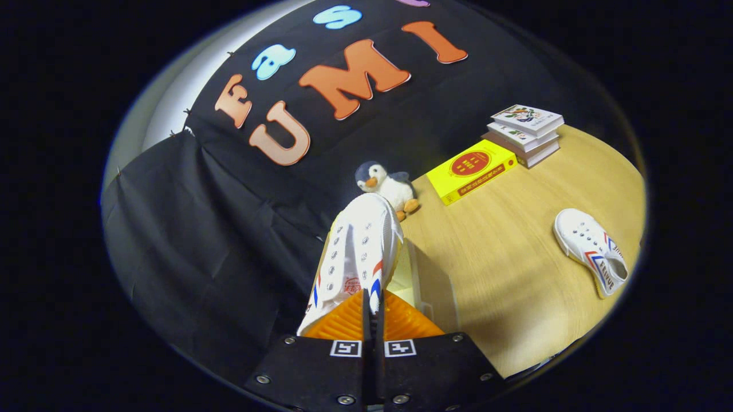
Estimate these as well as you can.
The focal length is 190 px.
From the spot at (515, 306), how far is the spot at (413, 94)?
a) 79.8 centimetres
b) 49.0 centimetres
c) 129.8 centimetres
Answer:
a
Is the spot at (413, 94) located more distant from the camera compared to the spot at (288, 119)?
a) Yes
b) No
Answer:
b
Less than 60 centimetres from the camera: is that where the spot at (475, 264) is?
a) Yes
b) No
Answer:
a
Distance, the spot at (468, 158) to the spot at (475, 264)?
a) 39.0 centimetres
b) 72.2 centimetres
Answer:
a
